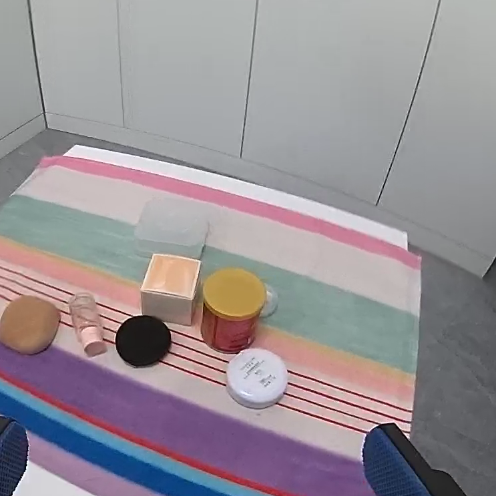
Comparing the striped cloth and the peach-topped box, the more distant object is the peach-topped box.
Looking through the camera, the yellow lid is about 35.1 cm away.
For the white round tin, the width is 5.5 cm.
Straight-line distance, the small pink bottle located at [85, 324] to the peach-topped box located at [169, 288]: 9.0 cm.
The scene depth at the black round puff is 39.0 cm.
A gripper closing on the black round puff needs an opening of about 5.5 cm.
